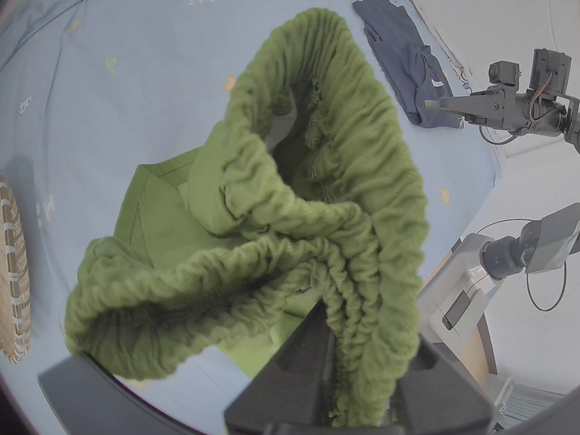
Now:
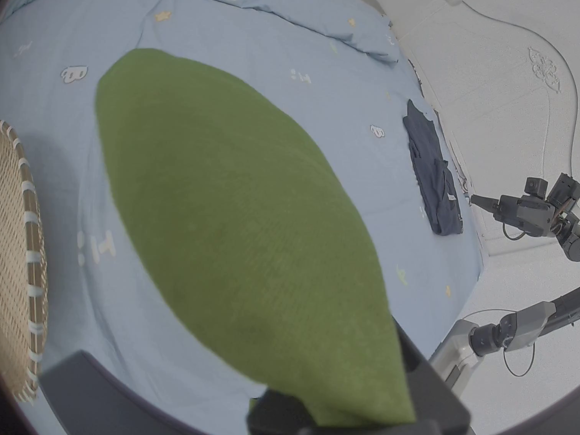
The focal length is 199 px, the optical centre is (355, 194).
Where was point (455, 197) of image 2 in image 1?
[444, 84]
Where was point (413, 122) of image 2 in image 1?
[369, 7]
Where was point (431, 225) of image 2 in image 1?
[406, 114]
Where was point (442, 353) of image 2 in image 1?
[444, 276]
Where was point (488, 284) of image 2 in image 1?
[510, 190]
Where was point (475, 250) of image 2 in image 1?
[486, 149]
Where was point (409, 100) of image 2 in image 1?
out of view
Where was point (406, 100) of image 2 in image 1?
out of view
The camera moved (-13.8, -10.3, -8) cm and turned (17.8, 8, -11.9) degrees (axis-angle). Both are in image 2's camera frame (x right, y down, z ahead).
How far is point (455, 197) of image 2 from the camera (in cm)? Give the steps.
Match in image 1: (444, 84)
Lens distortion: too large to triangulate
Depth by eye ≈ 67.2 cm
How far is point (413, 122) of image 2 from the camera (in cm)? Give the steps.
Match in image 1: (369, 7)
Lens distortion: too large to triangulate
Depth by eye ≈ 63.1 cm
